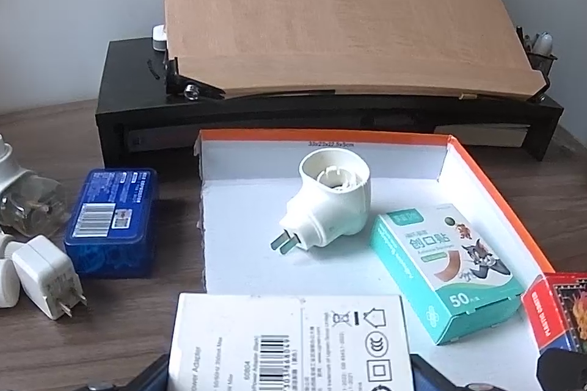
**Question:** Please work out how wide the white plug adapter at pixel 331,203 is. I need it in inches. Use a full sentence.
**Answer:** The width across the white plug adapter at pixel 331,203 works out to 2.1 inches.

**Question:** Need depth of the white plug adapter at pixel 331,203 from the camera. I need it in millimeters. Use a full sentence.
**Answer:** Measured from the camera, the white plug adapter at pixel 331,203 is 305 millimeters away.

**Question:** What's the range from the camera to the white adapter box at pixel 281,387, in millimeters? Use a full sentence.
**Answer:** In this image, the depth of the white adapter box at pixel 281,387 is roughly 128 millimeters.

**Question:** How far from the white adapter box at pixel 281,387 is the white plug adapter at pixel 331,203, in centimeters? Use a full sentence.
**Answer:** The straight-line distance between the white plug adapter at pixel 331,203 and the white adapter box at pixel 281,387 is 19.4 centimeters.

